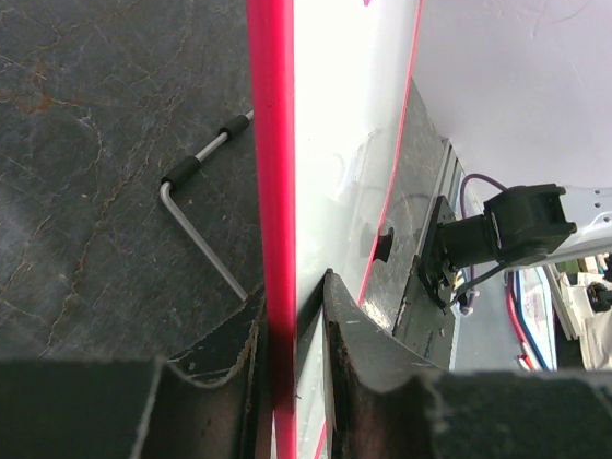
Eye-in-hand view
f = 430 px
Question: Give me the range from the camera to the point at (426, 267).
Answer: 20.0 inches

Question: Give me the range from the camera to the point at (303, 312).
Answer: 4.7 inches

Question: Give me the range from the camera to the point at (552, 426).
Answer: 1.2 inches

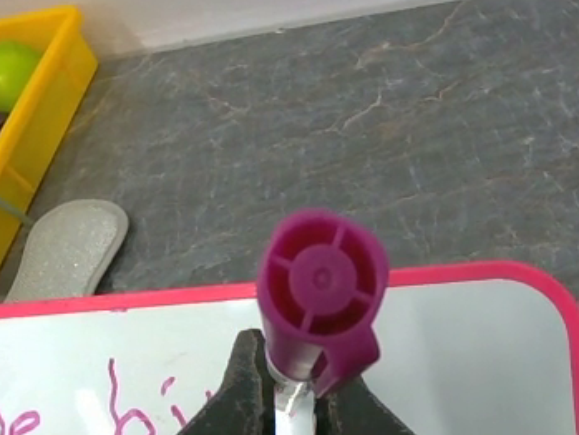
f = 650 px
Question: Give me the range from the camera to the point at (12, 382).
Answer: 9.8 inches

Question: Give me the range from the camera to the point at (57, 163).
Answer: 23.9 inches

Question: Give me the range from the camera to the point at (183, 386).
Answer: 8.9 inches

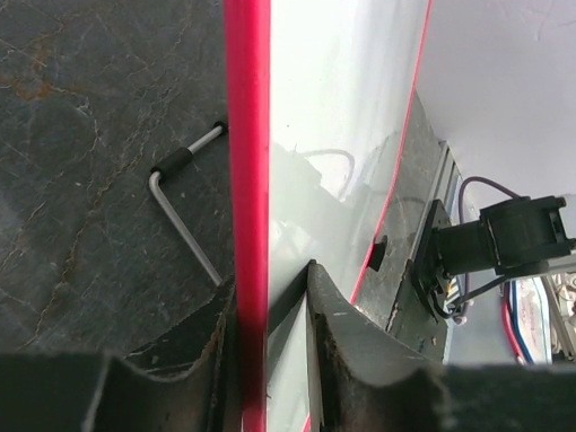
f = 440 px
Question: Give me the range from the camera to the point at (482, 141).
Answer: 31.2 inches

Question: Give me the range from the camera to the point at (114, 192).
Answer: 8.5 inches

Question: Give me the range from the camera to the point at (123, 184).
Answer: 8.7 inches

